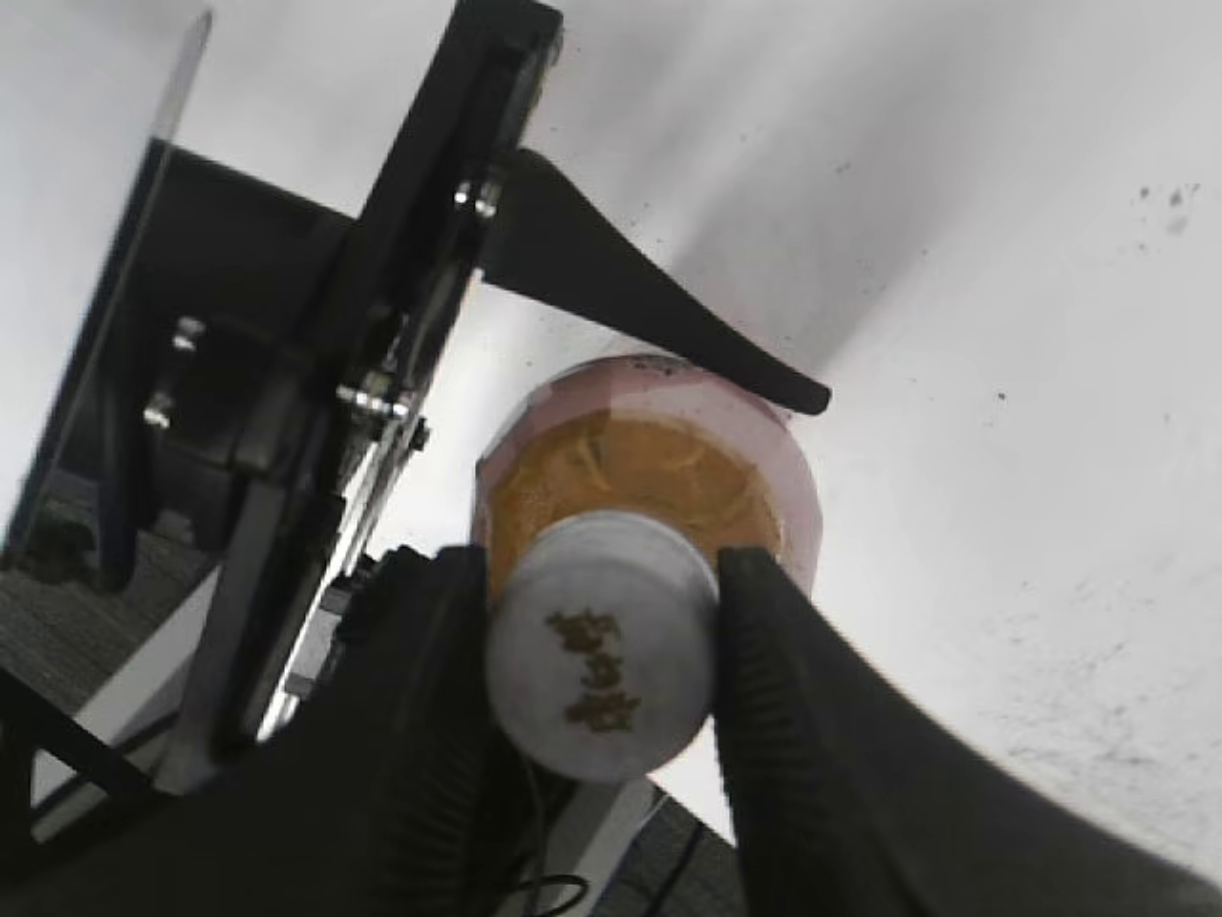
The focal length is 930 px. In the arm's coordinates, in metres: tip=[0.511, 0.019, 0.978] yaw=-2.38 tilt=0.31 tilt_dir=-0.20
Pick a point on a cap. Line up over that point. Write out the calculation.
Cap: pixel (602, 640)
Going straight down, the gripper lands at: (606, 619)
Gap right in the picture ≈ 0.001 m
Gap up in the picture ≈ 0.001 m
Picture right, in the arm's axes = (cos(yaw), sin(yaw)) = (cos(-2.38), sin(-2.38)) = (-0.724, -0.690)
Picture up, in the arm's axes = (-sin(yaw), cos(yaw)) = (0.690, -0.724)
Move = gap right × picture right + gap up × picture up = 0.001 × (-0.724, -0.690) + 0.001 × (0.690, -0.724) = (0.000, -0.001) m
Goal = tip + move = (0.511, 0.019) + (0.000, -0.001) = (0.511, 0.018) m
Distance to move = √(0.000² + (-0.001)²) = 0.001 m
Lined up to begin with (within 0.02 m)? 0.001 < 0.02, so yes
